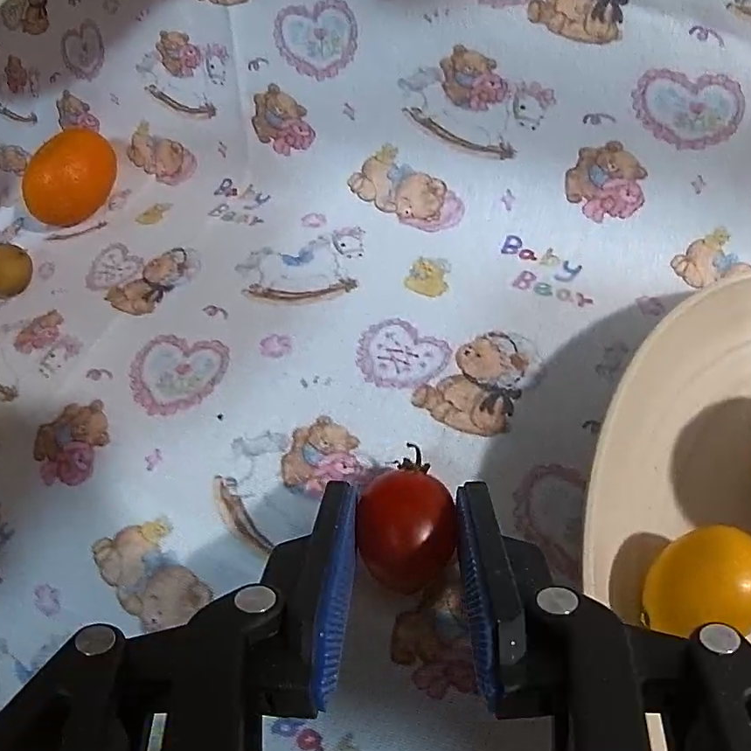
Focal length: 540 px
(1) If the lens is focused on the red cherry tomato at (x=406, y=520), should I tell the photographer to turn the focus nearer or farther to sharpen the small tan fruit at (x=8, y=268)?
A. nearer
B. farther
Solution: B.
(2) If the red cherry tomato at (x=406, y=520) is going to bump into the small tan fruit at (x=8, y=268) by moving sideways, it has to move which way in the picture, left or right?
A. right
B. left
Solution: B.
(3) Suppose a cable pulls the red cherry tomato at (x=406, y=520) and the small tan fruit at (x=8, y=268) toward the lens at the same speed. Does the red cherry tomato at (x=406, y=520) arrive first?
A. no
B. yes
Solution: B.
(4) Measuring in pixels up from the bottom edge of the photo, is the small tan fruit at (x=8, y=268) at a lesser height than the red cherry tomato at (x=406, y=520)?
A. yes
B. no
Solution: B.
(5) Which of the two gets the smaller horizontal pixel coordinate, the red cherry tomato at (x=406, y=520) or the small tan fruit at (x=8, y=268)?
A. the red cherry tomato
B. the small tan fruit
Solution: B.
(6) In standard image coordinates, where y grows downward, which of the small tan fruit at (x=8, y=268) or the red cherry tomato at (x=406, y=520) has the smaller y value?
A. the small tan fruit
B. the red cherry tomato
Solution: A.
